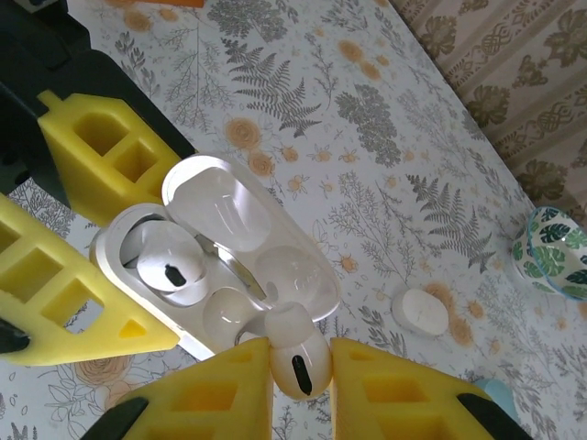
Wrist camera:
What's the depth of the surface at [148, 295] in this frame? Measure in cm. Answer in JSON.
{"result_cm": 8.4}

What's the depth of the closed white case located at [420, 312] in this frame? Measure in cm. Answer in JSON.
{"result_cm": 36.4}

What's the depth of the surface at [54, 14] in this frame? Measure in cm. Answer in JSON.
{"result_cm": 10.5}

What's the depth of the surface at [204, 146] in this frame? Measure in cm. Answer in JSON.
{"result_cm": 37.4}

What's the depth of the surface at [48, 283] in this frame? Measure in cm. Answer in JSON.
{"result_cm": 8.0}

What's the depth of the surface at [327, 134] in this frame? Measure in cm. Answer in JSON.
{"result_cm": 44.3}

